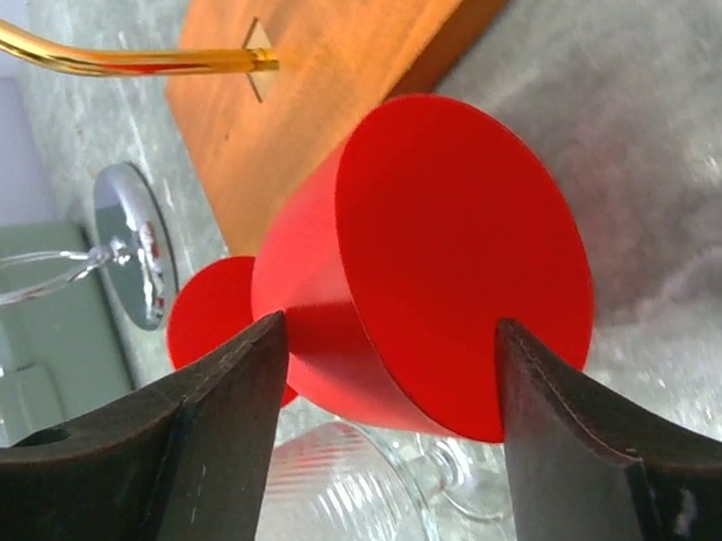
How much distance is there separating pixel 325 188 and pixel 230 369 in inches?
1.96

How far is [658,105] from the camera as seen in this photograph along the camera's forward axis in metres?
0.135

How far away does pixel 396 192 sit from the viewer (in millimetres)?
138

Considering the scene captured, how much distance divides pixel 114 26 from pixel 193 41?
204mm

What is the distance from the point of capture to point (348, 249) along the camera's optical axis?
0.420ft

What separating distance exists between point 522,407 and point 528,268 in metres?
0.053

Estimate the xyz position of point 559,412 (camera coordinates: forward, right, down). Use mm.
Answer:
(84, 29, 21)

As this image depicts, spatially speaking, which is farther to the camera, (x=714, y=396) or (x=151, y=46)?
(x=151, y=46)

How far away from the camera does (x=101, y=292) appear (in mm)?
733

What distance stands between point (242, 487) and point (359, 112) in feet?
0.429

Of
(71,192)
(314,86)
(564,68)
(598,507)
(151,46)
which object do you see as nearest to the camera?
(598,507)

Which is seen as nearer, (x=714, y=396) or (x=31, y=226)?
(x=714, y=396)

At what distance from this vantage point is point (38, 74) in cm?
72.8

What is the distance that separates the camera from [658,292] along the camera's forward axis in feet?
0.484

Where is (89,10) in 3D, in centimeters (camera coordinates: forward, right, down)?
(49.4, -22.1, -21.3)

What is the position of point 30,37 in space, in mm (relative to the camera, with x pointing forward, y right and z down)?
(200, -108, -77)

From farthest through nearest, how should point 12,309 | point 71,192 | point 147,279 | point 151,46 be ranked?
point 71,192 > point 12,309 > point 147,279 > point 151,46

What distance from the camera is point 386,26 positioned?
17.7 centimetres

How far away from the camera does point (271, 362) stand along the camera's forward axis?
12.9cm

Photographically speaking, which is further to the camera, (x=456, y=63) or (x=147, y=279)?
(x=147, y=279)

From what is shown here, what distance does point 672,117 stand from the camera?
133mm

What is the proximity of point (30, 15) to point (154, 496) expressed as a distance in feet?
2.502

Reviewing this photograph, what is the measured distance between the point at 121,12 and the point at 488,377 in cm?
41.3
